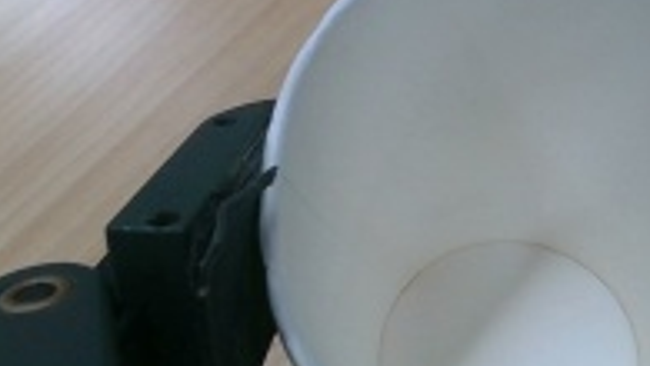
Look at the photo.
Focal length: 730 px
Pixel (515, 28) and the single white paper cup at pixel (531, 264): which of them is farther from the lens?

The single white paper cup at pixel (531, 264).

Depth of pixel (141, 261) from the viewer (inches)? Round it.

3 inches.

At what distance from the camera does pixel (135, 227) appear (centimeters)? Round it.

8 centimeters.

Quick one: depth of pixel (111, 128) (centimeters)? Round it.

34 centimeters.

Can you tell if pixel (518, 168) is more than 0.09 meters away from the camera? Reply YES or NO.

YES.

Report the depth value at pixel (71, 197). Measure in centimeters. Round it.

32 centimeters.

